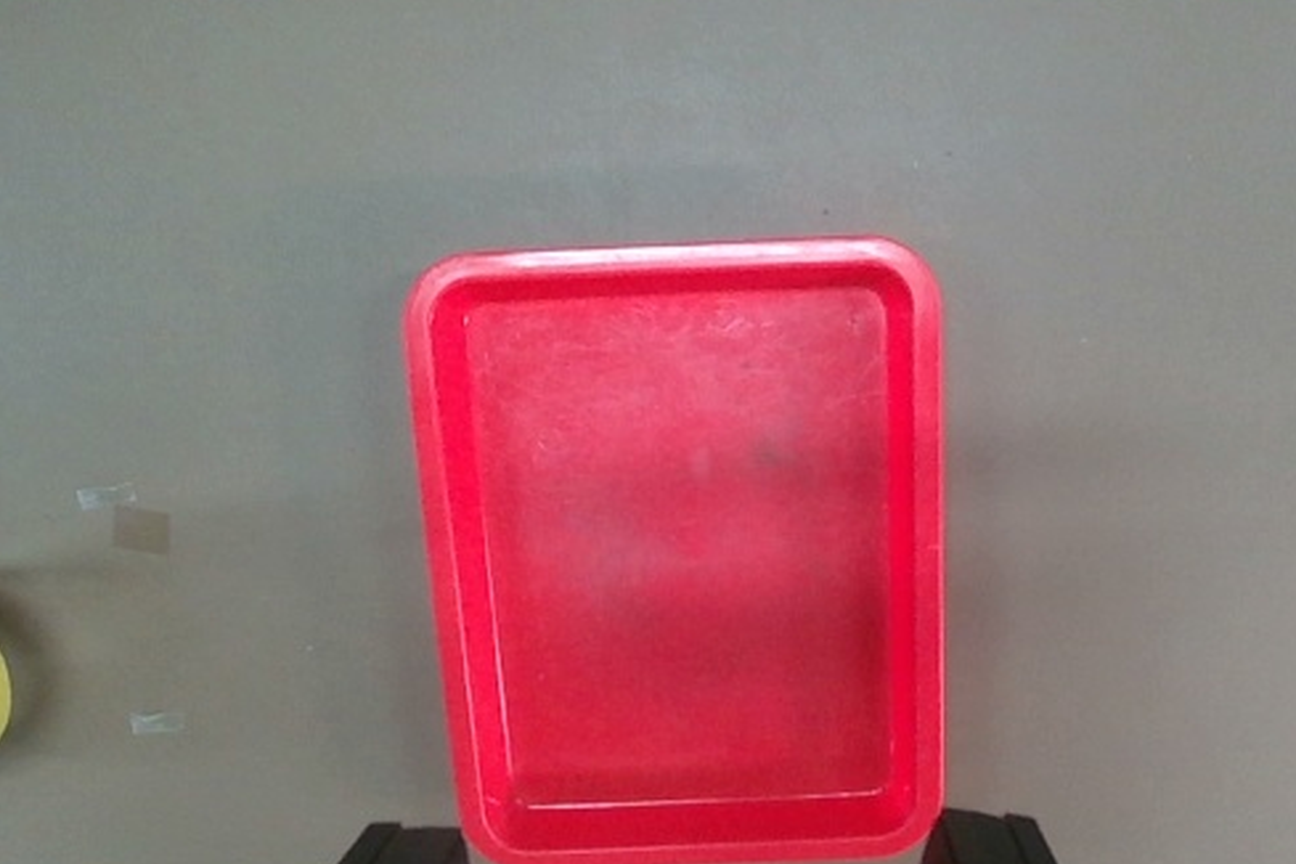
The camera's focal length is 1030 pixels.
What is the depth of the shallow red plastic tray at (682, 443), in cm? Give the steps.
True size: about 32.6 cm
Opposite edges: (669, 248), (695, 863)
Size in pixels = sqrt((695 - 669)^2 + (863 - 248)^2) = 616 px
Depth = focal length * true size / size in pixels = 1030 * 32.6 / 616 = 54.5 cm
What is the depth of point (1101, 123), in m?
0.510
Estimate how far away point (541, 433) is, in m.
0.541
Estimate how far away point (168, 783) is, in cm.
58.3
